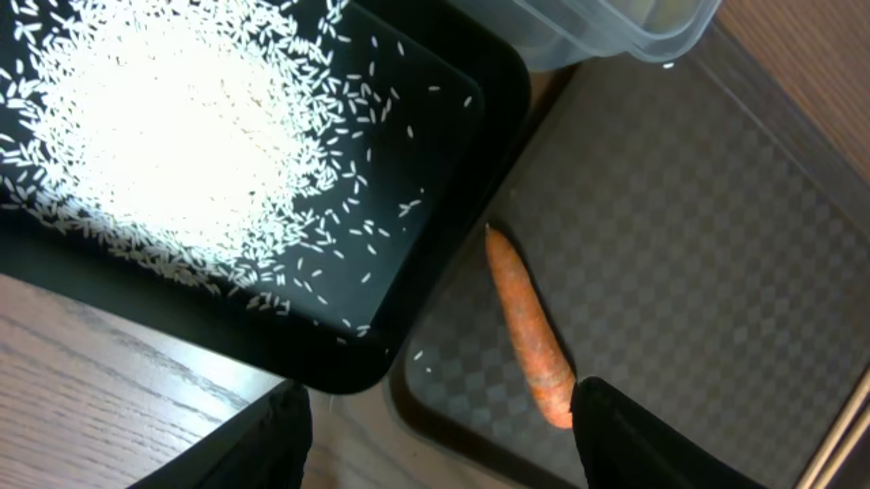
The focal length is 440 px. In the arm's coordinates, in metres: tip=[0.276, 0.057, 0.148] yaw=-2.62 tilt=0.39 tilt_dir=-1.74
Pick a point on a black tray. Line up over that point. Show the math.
Black tray: at (294, 348)
Going straight down, the gripper lands at: (366, 261)
Error right in the image ≈ -0.039 m
Error up in the image ≈ -0.042 m
Image right, in the arm's axes = (cos(yaw), sin(yaw)) = (cos(-2.62), sin(-2.62)) = (-0.867, -0.498)
Image up, in the arm's axes = (-sin(yaw), cos(yaw)) = (0.498, -0.867)
Move = error right × image right + error up × image up = -0.039 × (-0.867, -0.498) + (-0.042) × (0.498, -0.867) = (0.013, 0.056) m
Target = tip + move = (0.276, 0.057) + (0.013, 0.056) = (0.289, 0.113) m
Distance to move = √(0.013² + 0.056²) = 0.057 m
Already lined up (within 0.02 m)? 0.057 ≥ 0.02, so no
